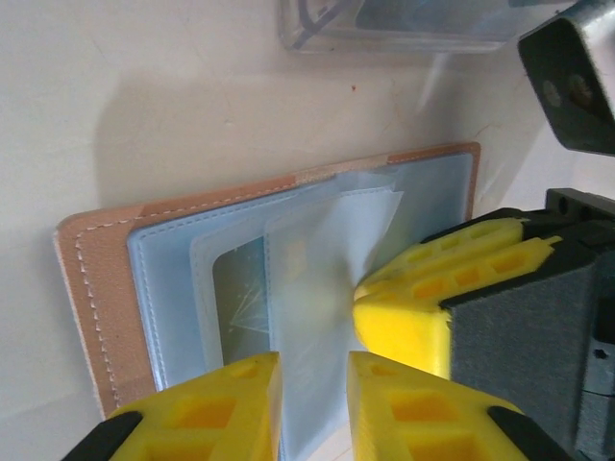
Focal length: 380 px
### Tell me how far into the scene the point at (336, 281) sits, measured from the camera. (in cm) A rough figure will do. Tell me briefly.
I'd say 13cm.

### Let me know the depth of the point at (298, 286). (in cm) A rough figure will do. Tell me briefly.
Close to 12cm.

### Camera distance of the point at (231, 272)? (in cm) A rough figure will do. Tell me briefly.
I'd estimate 10cm.

### What's the depth to the point at (464, 20)? (in cm) A rough figure will do. Tell me briefly.
14cm from the camera.

### Guess how far the point at (498, 259) is from the lens. (in cm) A rough figure will do. Tell me briefly.
About 11cm.

### Distance of the point at (298, 286) relative to the point at (114, 416)? (in cm) A rough figure will do. Tell me briefly.
About 7cm apart.

### From this vantage point, how far off is the point at (114, 416)? (in cm) A rough figure will do. Tell me briefly.
Estimated at 6cm.

### What's the camera's distance to the point at (86, 166)? (in cm) A rough figure will do. Tell me briefly.
About 8cm.

